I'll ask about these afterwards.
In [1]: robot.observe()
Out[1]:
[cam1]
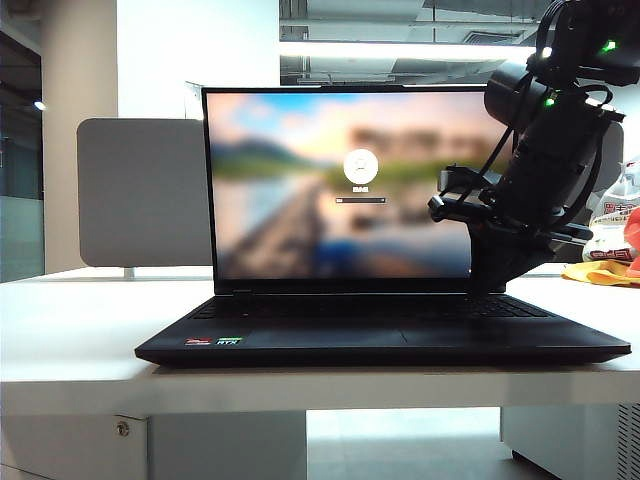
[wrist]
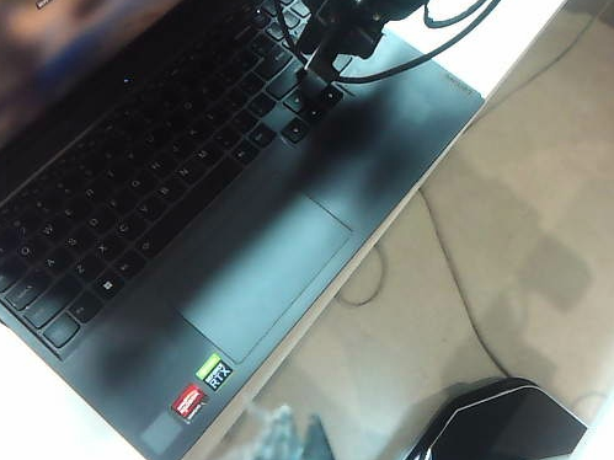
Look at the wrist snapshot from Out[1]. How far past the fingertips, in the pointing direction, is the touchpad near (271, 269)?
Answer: 10 in
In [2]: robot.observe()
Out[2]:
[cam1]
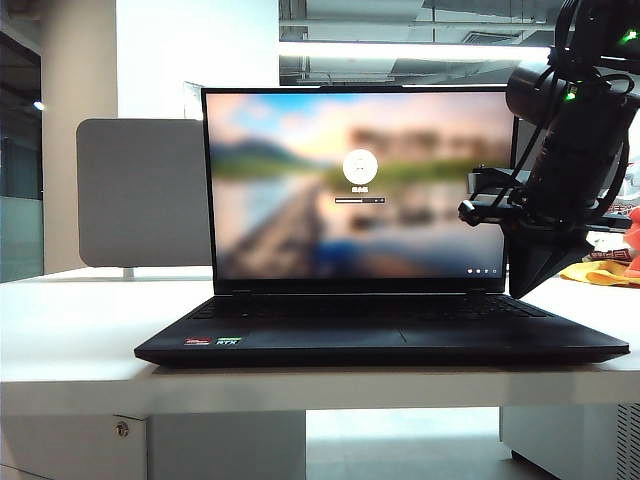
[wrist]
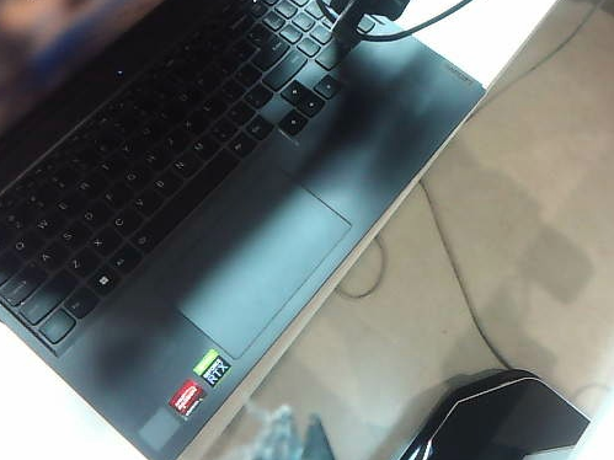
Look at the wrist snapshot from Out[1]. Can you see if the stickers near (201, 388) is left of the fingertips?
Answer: Yes
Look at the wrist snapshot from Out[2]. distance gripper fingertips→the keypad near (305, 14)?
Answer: 16 in
